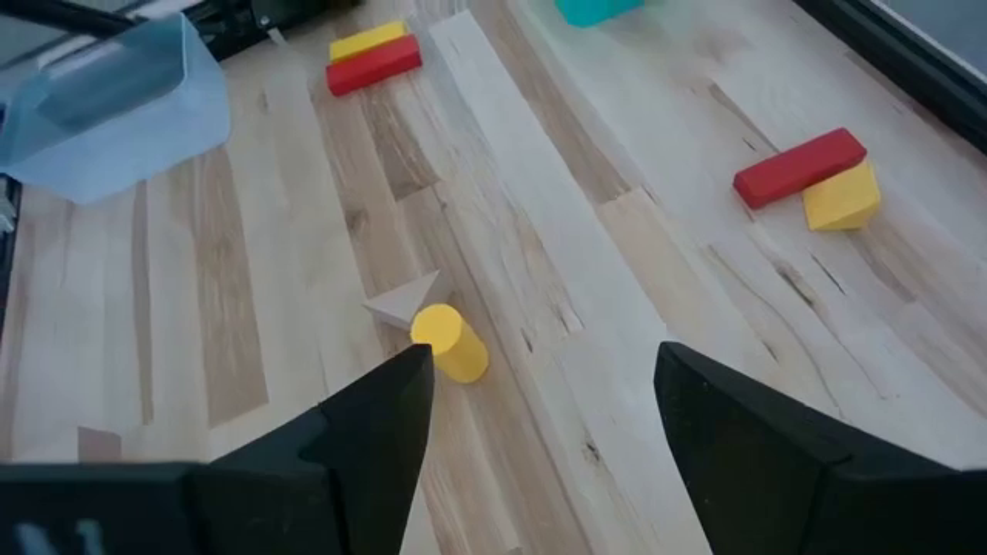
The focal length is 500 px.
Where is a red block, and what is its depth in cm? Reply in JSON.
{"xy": [804, 167], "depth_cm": 32.1}
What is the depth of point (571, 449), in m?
0.292
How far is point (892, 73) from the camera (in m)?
0.351
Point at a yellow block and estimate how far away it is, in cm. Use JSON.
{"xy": [440, 329], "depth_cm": 27.6}
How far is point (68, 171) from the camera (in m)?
0.451
